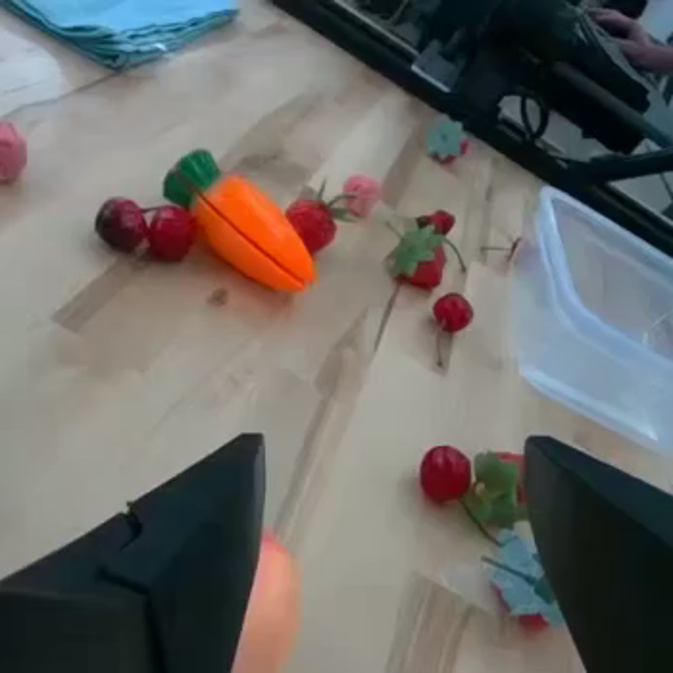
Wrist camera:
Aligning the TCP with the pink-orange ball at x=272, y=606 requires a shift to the left.
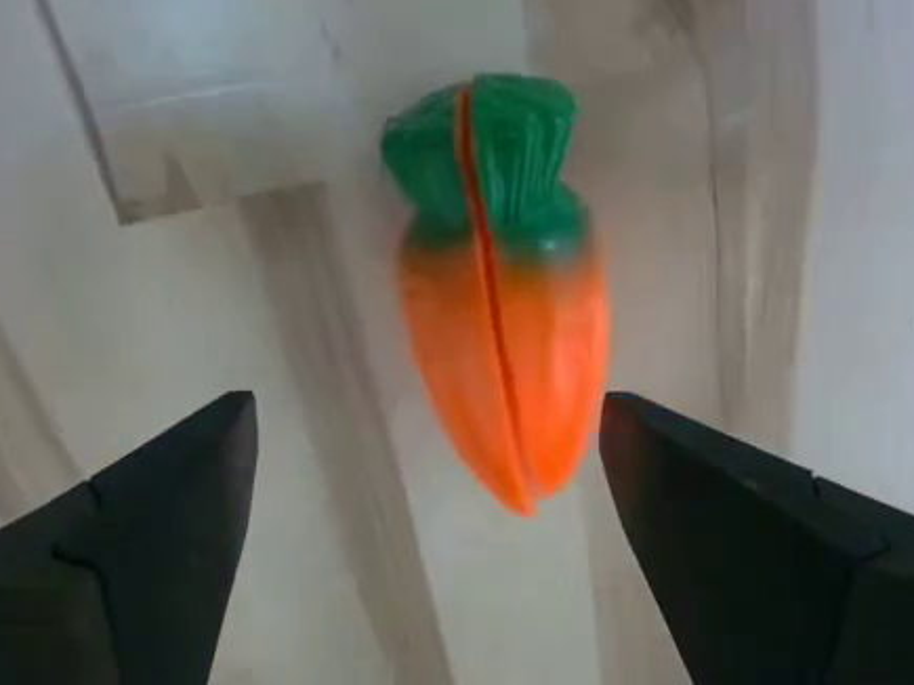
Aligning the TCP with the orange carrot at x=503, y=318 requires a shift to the right.
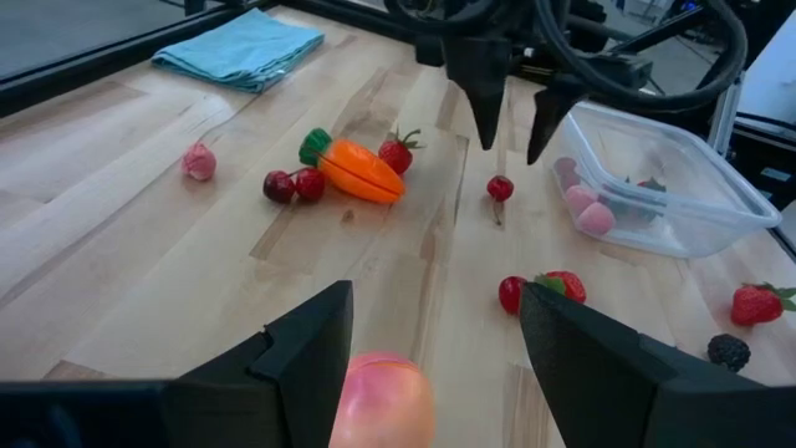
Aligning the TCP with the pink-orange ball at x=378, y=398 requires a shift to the left.
